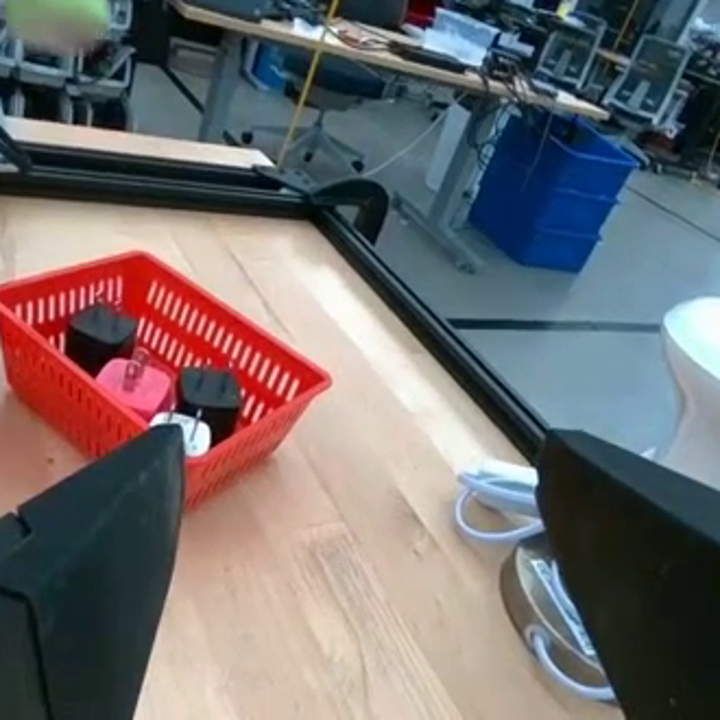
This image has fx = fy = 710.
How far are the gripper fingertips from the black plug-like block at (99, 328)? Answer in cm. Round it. 29 centimeters
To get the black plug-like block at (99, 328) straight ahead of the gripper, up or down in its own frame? down
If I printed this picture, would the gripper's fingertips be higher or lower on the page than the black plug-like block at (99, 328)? lower
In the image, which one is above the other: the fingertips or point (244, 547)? the fingertips
